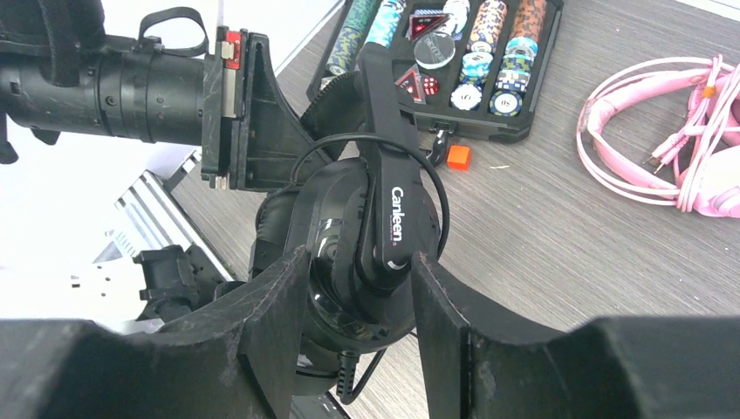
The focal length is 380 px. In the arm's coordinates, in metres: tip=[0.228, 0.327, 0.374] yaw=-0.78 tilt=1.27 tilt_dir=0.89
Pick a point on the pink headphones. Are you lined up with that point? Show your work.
Pink headphones: pixel (705, 191)
Spot straight below the gripper: (357, 259)
Error right in the picture ≈ 0.267 m
Error up in the picture ≈ 0.120 m
Picture right, in the arm's axes = (cos(yaw), sin(yaw)) = (cos(-0.78), sin(-0.78)) = (0.711, -0.703)
Picture up, in the arm's axes = (-sin(yaw), cos(yaw)) = (0.703, 0.711)
Move = error right * picture right + error up * picture up = 0.267 * (0.711, -0.703) + 0.120 * (0.703, 0.711) = (0.274, -0.102) m
Target = tip + move = (0.228, 0.327) + (0.274, -0.102) = (0.502, 0.225) m
Length of the move = sqrt(0.274^2 + (-0.102)^2) = 0.292 m
Lined up (within 0.02 m)? 0.292 >= 0.02, so no
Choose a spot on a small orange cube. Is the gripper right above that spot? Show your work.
Small orange cube: pixel (458, 157)
Spot straight below the gripper: (357, 259)
Error right in the picture ≈ 0.032 m
Error up in the picture ≈ 0.223 m
Picture right, in the arm's axes = (cos(yaw), sin(yaw)) = (cos(-0.78), sin(-0.78)) = (0.711, -0.703)
Picture up, in the arm's axes = (-sin(yaw), cos(yaw)) = (0.703, 0.711)
Move = error right * picture right + error up * picture up = 0.032 * (0.711, -0.703) + 0.223 * (0.703, 0.711) = (0.180, 0.136) m
Target = tip + move = (0.228, 0.327) + (0.180, 0.136) = (0.408, 0.463) m
Length of the move = sqrt(0.180^2 + 0.136^2) = 0.226 m
Lined up (within 0.02 m)? 0.226 >= 0.02, so no
